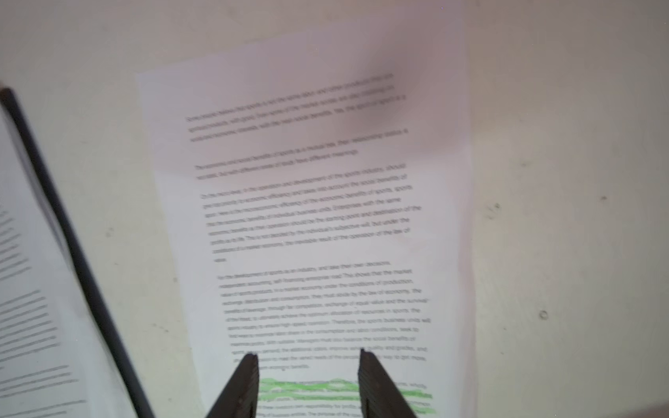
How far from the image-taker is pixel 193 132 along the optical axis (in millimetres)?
175

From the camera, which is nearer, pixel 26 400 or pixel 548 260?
pixel 548 260

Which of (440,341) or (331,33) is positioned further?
(440,341)

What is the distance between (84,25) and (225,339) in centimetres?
23.4

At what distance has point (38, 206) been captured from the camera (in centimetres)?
18.5

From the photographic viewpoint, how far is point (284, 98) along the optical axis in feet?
0.559

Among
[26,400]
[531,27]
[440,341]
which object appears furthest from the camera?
[26,400]

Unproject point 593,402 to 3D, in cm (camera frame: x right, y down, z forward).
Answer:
(16.4, 11.6, 18.8)

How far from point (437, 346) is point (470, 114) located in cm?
14.1

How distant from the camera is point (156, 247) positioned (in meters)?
0.187

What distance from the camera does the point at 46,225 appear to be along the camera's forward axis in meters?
0.186

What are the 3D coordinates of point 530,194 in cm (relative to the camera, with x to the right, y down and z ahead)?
(11.4, -0.8, 17.2)

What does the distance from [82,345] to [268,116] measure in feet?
0.777

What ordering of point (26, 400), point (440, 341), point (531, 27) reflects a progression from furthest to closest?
point (26, 400) > point (440, 341) > point (531, 27)

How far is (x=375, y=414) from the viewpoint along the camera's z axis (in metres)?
0.074

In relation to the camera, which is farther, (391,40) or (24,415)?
(24,415)

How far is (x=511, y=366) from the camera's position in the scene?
0.187m

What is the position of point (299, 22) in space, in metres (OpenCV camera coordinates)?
(-0.022, -0.107, 0.164)

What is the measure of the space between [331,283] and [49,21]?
26.5 centimetres

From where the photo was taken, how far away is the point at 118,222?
0.186 meters

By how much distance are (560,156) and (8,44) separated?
0.379m

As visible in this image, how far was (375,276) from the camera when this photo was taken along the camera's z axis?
0.183m

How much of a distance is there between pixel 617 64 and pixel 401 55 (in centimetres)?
11.1
